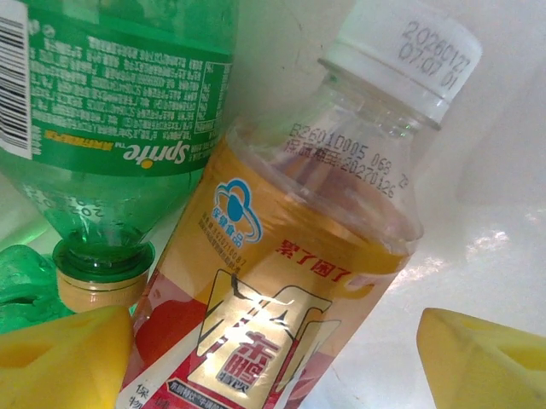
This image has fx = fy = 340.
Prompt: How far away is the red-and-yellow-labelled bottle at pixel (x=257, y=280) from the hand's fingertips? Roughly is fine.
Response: 3 cm

